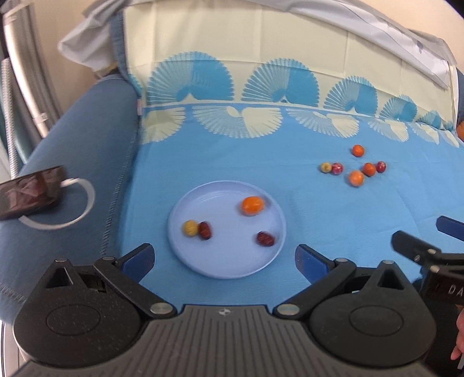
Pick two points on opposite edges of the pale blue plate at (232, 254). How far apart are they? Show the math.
Physical size ≈ 20.0 cm
Edge pixels: (168, 229), (285, 229)
Apparent size = 285 - 168 = 117 px
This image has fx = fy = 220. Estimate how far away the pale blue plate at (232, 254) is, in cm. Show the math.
Depth = focal length * physical size / apparent size = 220 * 20.0 / 117 = 37.6 cm
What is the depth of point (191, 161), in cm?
50.5
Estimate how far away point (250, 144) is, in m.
0.55
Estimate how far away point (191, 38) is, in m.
0.49
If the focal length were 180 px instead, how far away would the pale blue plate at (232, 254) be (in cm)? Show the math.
Depth = focal length * physical size / apparent size = 180 * 20.0 / 117 = 30.8 cm
